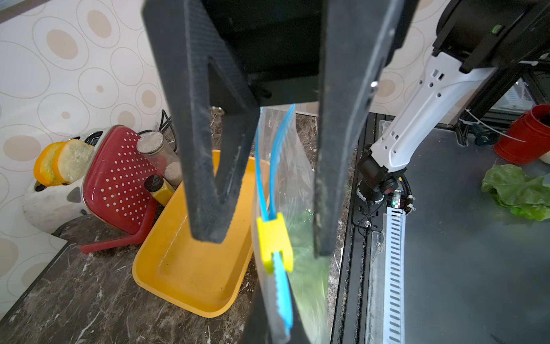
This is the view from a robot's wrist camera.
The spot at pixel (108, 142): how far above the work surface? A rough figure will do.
It's 7 inches up.
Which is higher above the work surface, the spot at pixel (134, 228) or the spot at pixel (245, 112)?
It's the spot at pixel (245, 112).
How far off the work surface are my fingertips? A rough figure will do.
I'd estimate 15 inches.
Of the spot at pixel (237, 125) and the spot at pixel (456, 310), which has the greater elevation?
It's the spot at pixel (237, 125).
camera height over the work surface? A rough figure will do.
The camera is at 19 inches.
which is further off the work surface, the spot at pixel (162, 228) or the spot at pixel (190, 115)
It's the spot at pixel (190, 115).
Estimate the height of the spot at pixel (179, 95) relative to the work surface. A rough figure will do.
It's 18 inches up.
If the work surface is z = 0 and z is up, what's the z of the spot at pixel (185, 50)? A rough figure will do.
Its height is 18 inches.
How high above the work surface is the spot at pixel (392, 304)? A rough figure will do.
It's 0 inches up.
